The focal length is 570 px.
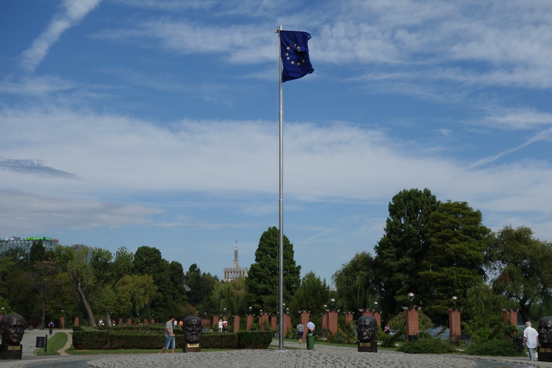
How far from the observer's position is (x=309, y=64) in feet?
72.3

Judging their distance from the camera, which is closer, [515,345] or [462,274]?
[515,345]

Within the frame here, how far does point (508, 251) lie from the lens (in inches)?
1864

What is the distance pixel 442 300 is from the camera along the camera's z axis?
47031 millimetres

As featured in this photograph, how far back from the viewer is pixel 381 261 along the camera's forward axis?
176 ft

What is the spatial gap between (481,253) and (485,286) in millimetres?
3667

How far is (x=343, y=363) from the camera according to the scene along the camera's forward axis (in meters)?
16.9

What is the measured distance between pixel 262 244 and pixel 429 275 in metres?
25.1

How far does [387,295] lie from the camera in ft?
176

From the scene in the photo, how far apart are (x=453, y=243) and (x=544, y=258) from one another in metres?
6.99

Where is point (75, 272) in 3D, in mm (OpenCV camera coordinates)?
(-19044, 8372, 54469)

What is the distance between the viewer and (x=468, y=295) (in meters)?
44.4

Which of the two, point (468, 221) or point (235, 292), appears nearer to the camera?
point (468, 221)

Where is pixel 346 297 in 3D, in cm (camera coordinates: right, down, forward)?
(666, 1066, 5409)

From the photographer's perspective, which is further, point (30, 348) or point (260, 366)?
point (30, 348)

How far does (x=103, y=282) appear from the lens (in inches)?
2196

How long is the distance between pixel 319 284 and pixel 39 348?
32345 mm

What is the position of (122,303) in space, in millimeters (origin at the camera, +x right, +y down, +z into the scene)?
(-17137, 13304, 64062)

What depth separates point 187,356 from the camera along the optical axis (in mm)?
19906

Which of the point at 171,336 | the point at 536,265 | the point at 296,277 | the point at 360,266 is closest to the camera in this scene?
the point at 171,336

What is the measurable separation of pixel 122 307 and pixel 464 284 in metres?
37.2

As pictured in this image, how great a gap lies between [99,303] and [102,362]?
38157 mm

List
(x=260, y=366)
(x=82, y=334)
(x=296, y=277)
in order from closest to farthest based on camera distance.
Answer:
1. (x=260, y=366)
2. (x=82, y=334)
3. (x=296, y=277)
